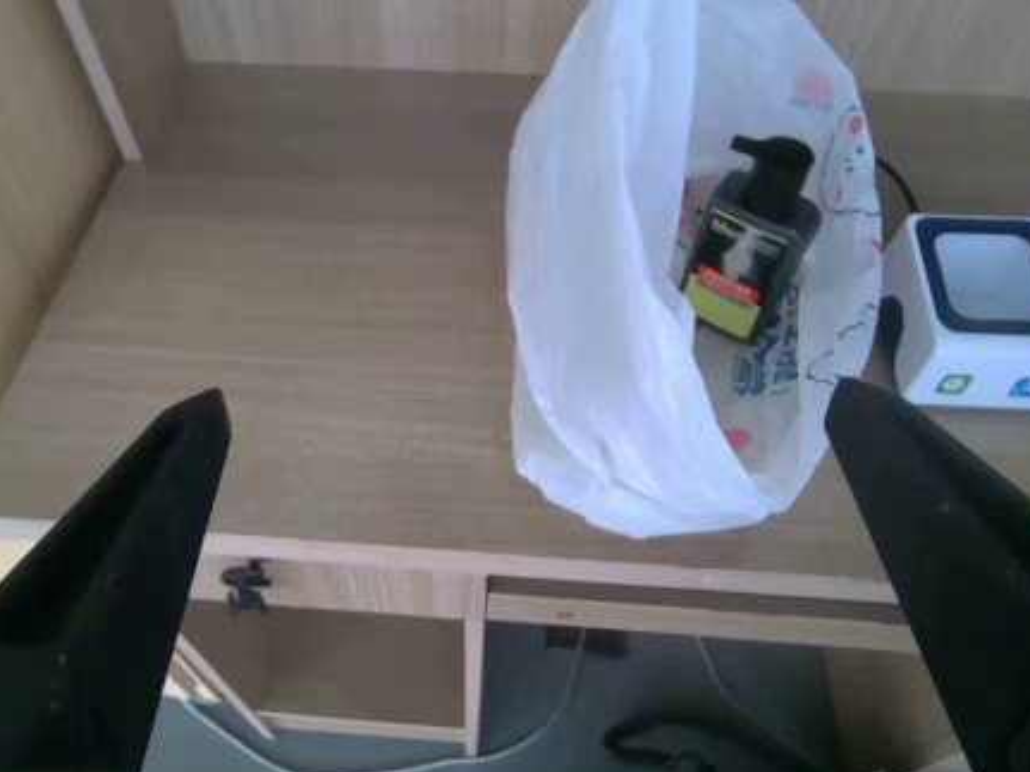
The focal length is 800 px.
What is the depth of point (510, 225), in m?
0.462
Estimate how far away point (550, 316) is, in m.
0.412
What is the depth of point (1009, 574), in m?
0.087
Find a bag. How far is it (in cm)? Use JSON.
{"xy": [667, 417], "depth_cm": 35.1}
